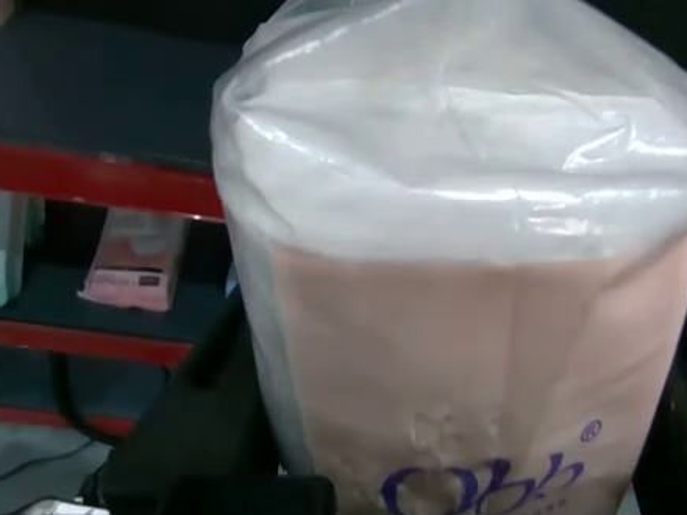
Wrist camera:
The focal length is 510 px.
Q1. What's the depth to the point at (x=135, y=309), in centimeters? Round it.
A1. Roughly 79 cm.

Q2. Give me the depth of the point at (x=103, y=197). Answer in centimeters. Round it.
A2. Roughly 42 cm.

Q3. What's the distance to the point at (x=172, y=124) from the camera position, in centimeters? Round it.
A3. Roughly 42 cm.

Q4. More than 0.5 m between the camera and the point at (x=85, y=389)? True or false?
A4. True.

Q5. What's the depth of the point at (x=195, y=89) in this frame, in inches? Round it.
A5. Roughly 17 in.

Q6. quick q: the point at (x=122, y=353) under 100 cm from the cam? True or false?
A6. True.

